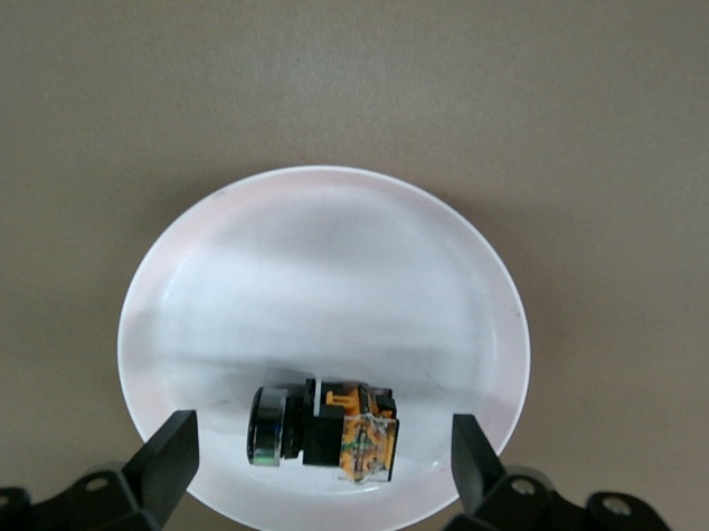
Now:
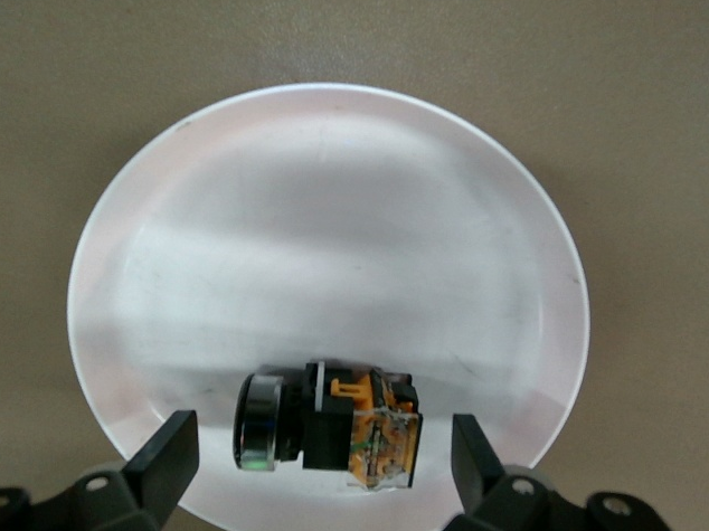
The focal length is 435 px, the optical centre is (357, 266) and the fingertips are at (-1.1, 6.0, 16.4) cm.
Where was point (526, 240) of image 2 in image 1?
[480, 282]
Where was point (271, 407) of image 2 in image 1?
[278, 414]
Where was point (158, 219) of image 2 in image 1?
[192, 261]
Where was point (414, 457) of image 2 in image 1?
[392, 456]
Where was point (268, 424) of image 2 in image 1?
[276, 427]
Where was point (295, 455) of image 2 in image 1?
[297, 453]
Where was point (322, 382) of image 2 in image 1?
[319, 394]
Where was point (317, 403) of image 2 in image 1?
[315, 410]
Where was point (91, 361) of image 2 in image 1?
[131, 377]
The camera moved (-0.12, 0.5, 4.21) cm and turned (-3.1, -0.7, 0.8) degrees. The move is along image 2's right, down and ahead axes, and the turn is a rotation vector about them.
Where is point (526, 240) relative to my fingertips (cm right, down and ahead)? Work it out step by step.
In image 1: (480, 282)
Lens distortion: small
With the camera's turn undone = (480, 282) rotated by (3.1, 0.7, -0.8) degrees = (486, 257)
Parallax in x = 486 - 526 = -40 px
Pixels from centre = 486 - 357 = 129 px
Depth = (focal length × move right - pixels from centre × move ahead) / parallax = (435 × (-0.12) - 129 × 4.21) / (-40) = (-52.2 - 543.09) / (-40) = -595.29 / (-40) = 14.9 cm
Right of the camera = (x - centre x) × depth / focal length = (526 - 357) × 14.9 / 435 = 5.8 cm
Down from the camera = (y - centre y) × depth / focal length = (240 - 266) × 14.9 / 435 = -0.9 cm
Offset = (right, down, depth) - fingertips = (5.8, -0.9, 14.9) - (-1.1, 6.0, 16.4) = (6.9, -6.9, -1.5) cm
Would closing now pinch that exact spot? no
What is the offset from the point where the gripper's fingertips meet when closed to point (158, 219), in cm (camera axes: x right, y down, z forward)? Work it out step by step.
In image 1: (192, 261)
Lens distortion: small
With the camera's turn undone = (192, 261) rotated by (3.1, 0.7, -0.8) degrees = (198, 240)
Parallax in x = 198 - 158 = 40 px
Pixels from centre = 198 - 357 = -159 px
Depth = (focal length × move right - pixels from centre × move ahead) / parallax = (435 × (-0.12) - (-159) × 4.21) / 40 = (-52.2 - (-669.39)) / 40 = 617.19 / 40 = 15.4 cm
Right of the camera = (x - centre x) × depth / focal length = (158 - 357) × 15.4 / 435 = -7.0 cm
Down from the camera = (y - centre y) × depth / focal length = (219 - 266) × 15.4 / 435 = -1.7 cm
Offset = (right, down, depth) - fingertips = (-7.0, -1.7, 15.4) - (-1.1, 6.0, 16.4) = (-5.9, -7.7, -1.0) cm
Would closing now pinch that exact spot? no
